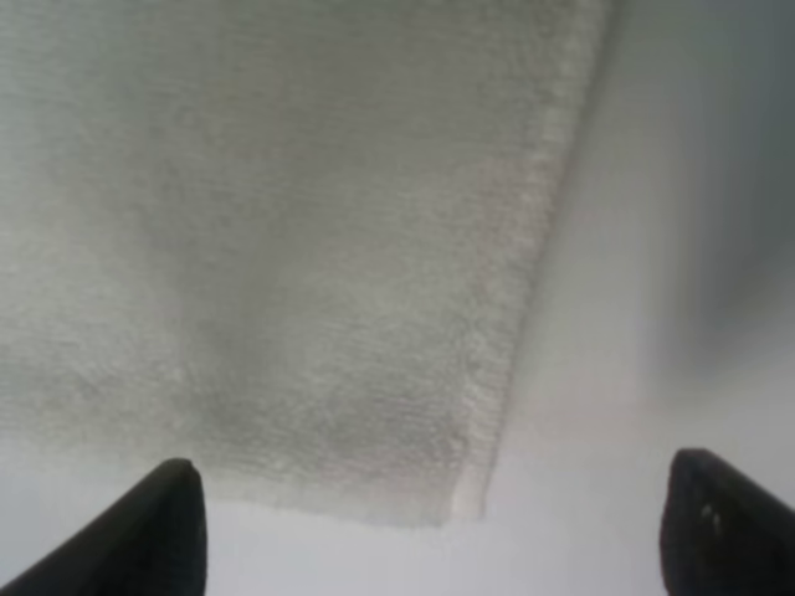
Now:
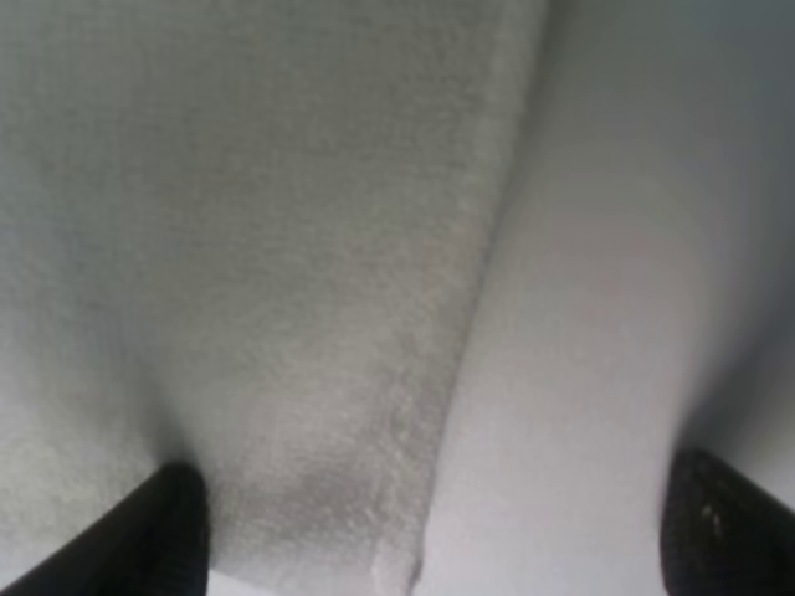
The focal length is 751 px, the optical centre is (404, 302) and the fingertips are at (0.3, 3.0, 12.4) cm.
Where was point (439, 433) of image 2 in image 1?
[513, 367]
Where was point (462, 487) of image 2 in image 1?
[535, 415]
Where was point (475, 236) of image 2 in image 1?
[541, 202]
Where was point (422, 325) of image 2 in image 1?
[494, 279]
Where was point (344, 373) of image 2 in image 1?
[423, 318]
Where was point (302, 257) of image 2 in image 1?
[395, 218]
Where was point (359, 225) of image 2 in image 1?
[444, 193]
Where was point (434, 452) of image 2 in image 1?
[509, 383]
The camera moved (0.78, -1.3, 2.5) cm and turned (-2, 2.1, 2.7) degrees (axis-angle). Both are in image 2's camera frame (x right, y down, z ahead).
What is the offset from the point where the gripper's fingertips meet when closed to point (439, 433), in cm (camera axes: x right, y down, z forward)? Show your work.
Same point in image 1: (513, 367)
Lens distortion: small
With the camera's turn undone = (513, 367) rotated by (2, -2.1, -2.7) degrees = (487, 336)
Disparity in y = 336 - 433 = -97 px
Pixels from centre = 336 - 302 = 34 px
Depth = (focal length · move down - pixels from centre · move ahead) / disparity = (751 · (-1.3) - 34 · 2.5) / (-97) = (-976.3 - 85) / (-97) = -1061.3 / (-97) = 10.9 cm
Right of the camera = (x - centre x) · depth / focal length = (439 - 404) · 10.9 / 751 = 0.5 cm
Down from the camera = (y - centre y) · depth / focal length = (433 - 302) · 10.9 / 751 = 1.9 cm
From the fingertips = (right, down, depth) - fingertips = (0.5, 1.9, 10.9) - (0.3, 3.0, 12.4) = (0.2, -1.1, -1.5) cm
Between the fingers? maybe
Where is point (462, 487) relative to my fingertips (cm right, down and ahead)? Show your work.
Same point in image 1: (535, 415)
Lens distortion: small
With the camera's turn undone = (535, 415) rotated by (2, -2.1, -2.7) degrees = (511, 382)
Disparity in y = 382 - 487 = -105 px
Pixels from centre = 382 - 302 = 80 px
Depth = (focal length · move down - pixels from centre · move ahead) / disparity = (751 · (-1.3) - 80 · 2.5) / (-105) = (-976.3 - 200) / (-105) = -1176.3 / (-105) = 11.2 cm
Right of the camera = (x - centre x) · depth / focal length = (462 - 404) · 11.2 / 751 = 0.9 cm
Down from the camera = (y - centre y) · depth / focal length = (487 - 302) · 11.2 / 751 = 2.8 cm
From the fingertips = (right, down, depth) - fingertips = (0.9, 2.8, 11.2) - (0.3, 3.0, 12.4) = (0.6, -0.2, -1.2) cm
Between the fingers? yes
